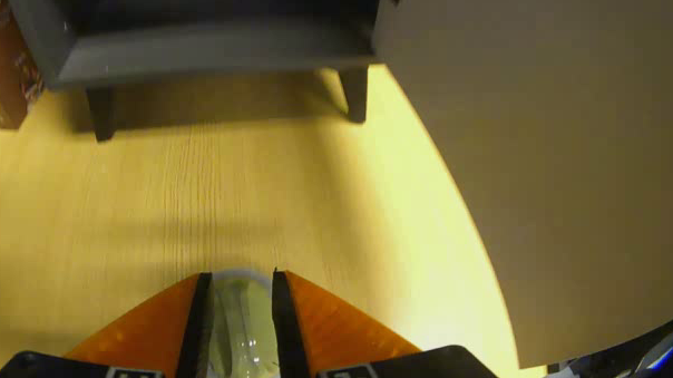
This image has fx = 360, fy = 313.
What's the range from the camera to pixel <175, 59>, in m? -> It's about 0.308 m away.
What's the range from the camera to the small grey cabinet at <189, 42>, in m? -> It's about 0.328 m away.
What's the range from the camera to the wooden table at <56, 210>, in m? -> It's about 0.308 m away.
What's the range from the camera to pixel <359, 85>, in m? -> It's about 0.406 m away.
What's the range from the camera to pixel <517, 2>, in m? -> It's about 0.156 m away.
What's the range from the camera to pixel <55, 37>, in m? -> It's about 0.253 m away.
